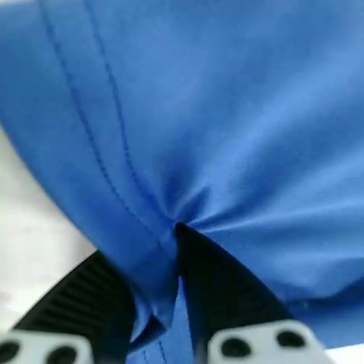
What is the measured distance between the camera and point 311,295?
5.54 inches

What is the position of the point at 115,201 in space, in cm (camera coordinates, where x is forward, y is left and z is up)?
(10.8, 2.1, -0.6)

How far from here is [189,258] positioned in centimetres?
10.5

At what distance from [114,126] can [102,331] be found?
0.176 feet

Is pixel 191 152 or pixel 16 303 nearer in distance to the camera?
pixel 191 152

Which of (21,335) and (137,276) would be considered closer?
(21,335)

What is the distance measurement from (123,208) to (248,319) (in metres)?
0.050

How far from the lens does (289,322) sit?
0.080 metres

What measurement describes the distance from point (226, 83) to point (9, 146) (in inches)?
2.41

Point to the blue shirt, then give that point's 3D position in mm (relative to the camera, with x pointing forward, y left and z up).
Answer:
[253,114], at (101, -21, 20)

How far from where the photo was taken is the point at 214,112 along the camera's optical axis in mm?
100

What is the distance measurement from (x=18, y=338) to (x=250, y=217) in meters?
0.076

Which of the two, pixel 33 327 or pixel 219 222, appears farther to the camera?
pixel 219 222

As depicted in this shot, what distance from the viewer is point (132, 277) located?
106 mm

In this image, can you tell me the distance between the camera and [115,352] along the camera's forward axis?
0.087 m

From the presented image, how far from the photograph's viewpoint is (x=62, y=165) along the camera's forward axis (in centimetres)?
9.8

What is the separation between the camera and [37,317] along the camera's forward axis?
82mm

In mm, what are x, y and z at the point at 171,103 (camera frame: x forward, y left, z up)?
(96, 3, 22)
